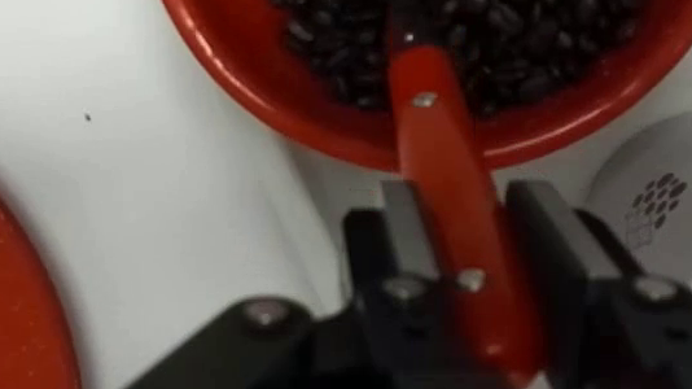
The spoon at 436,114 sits 187 mm from the camera.
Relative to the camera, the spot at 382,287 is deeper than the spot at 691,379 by 26 mm.
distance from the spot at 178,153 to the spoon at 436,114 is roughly 160 mm
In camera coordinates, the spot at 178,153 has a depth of 327 mm.
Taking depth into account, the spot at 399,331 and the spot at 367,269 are 28 mm apart.
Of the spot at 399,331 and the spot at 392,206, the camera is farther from the spot at 392,206.
